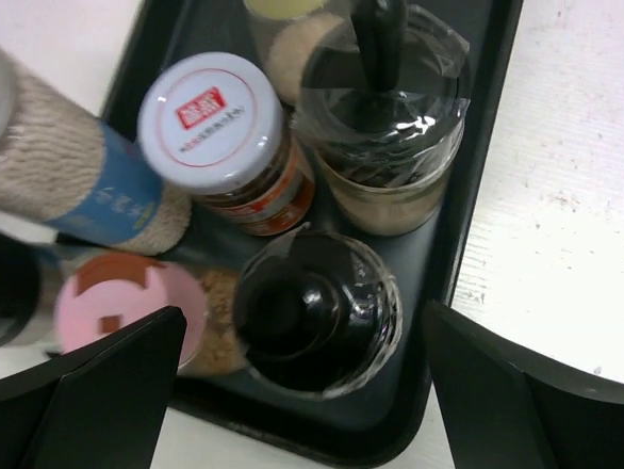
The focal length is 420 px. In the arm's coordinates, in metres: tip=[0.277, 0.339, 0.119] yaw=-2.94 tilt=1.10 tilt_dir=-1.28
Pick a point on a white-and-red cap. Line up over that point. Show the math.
White-and-red cap: pixel (216, 119)
Going straight down, the gripper lands at: (302, 313)
Gap right in the picture ~ -0.035 m
Gap up in the picture ~ 0.082 m
Picture right, in the arm's axes = (cos(yaw), sin(yaw)) = (cos(-2.94), sin(-2.94)) = (-0.980, -0.200)
Picture up, in the arm's axes = (-sin(yaw), cos(yaw)) = (0.200, -0.980)
Move = gap right * picture right + gap up * picture up = -0.035 * (-0.980, -0.200) + 0.082 * (0.200, -0.980) = (0.051, -0.073) m
Target = tip + move = (0.277, 0.339) + (0.051, -0.073) = (0.328, 0.266) m
Length of the move = sqrt(0.051**2 + (-0.073)**2) = 0.089 m
Lined up already (within 0.02 m)? 0.089 >= 0.02, so no
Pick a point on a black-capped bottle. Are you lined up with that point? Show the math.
Black-capped bottle: pixel (319, 321)
Going straight down, the gripper lands at: (302, 313)
Gap right in the picture ~ 0.010 m
Gap up in the picture ~ -0.004 m
Picture right, in the arm's axes = (cos(yaw), sin(yaw)) = (cos(-2.94), sin(-2.94)) = (-0.980, -0.200)
Picture up, in the arm's axes = (-sin(yaw), cos(yaw)) = (0.200, -0.980)
Move = gap right * picture right + gap up * picture up = 0.010 * (-0.980, -0.200) + (-0.004) * (0.200, -0.980) = (-0.011, 0.002) m
Target = tip + move = (0.277, 0.339) + (-0.011, 0.002) = (0.266, 0.341) m
Length of the move = sqrt((-0.011)**2 + 0.002**2) = 0.011 m
Lined up (within 0.02 m)? 0.011 < 0.02, so yes
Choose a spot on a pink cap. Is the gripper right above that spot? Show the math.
Pink cap: pixel (128, 309)
Going straight down, the gripper lands at: (302, 313)
Gap right in the picture ~ -0.064 m
Gap up in the picture ~ 0.003 m
Picture right, in the arm's axes = (cos(yaw), sin(yaw)) = (cos(-2.94), sin(-2.94)) = (-0.980, -0.200)
Picture up, in the arm's axes = (-sin(yaw), cos(yaw)) = (0.200, -0.980)
Move = gap right * picture right + gap up * picture up = -0.064 * (-0.980, -0.200) + 0.003 * (0.200, -0.980) = (0.063, 0.010) m
Target = tip + move = (0.277, 0.339) + (0.063, 0.010) = (0.340, 0.349) m
Length of the move = sqrt(0.063**2 + 0.010**2) = 0.064 m
Lined up (within 0.02 m)? 0.064 >= 0.02, so no
